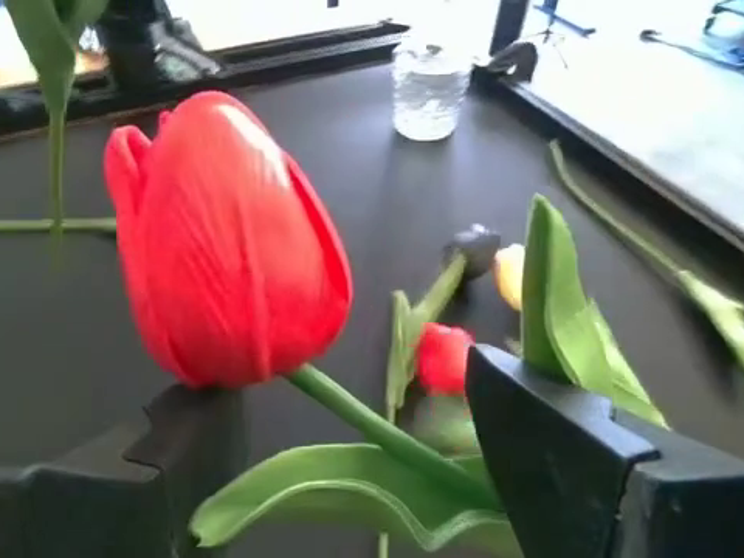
The red flower located at x=231, y=254: offset from the fingertips, in the hand frame in m? Count left and down and forward as positive. Answer: (0.025, -0.031, -0.020)
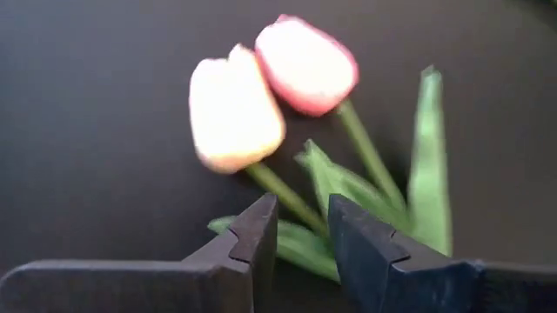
The pale tulip located at x=235, y=114: offset from the fingertips, in the hand frame in m? Positive means left and down and forward. Answer: (0.029, -0.033, 0.020)
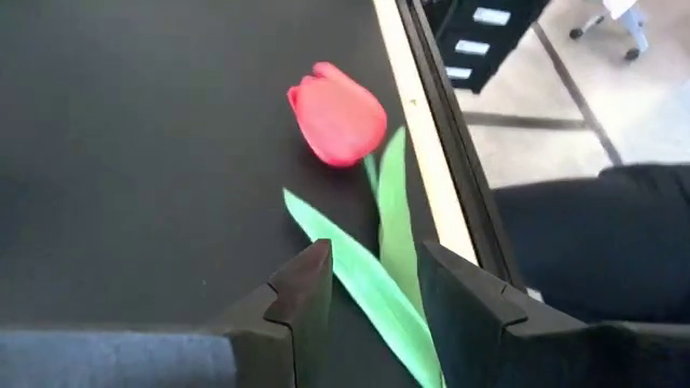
The red tulip located at x=336, y=114: offset from the fingertips, in the hand frame in m? Positive means left and down and forward. Answer: (0.015, -0.037, 0.057)
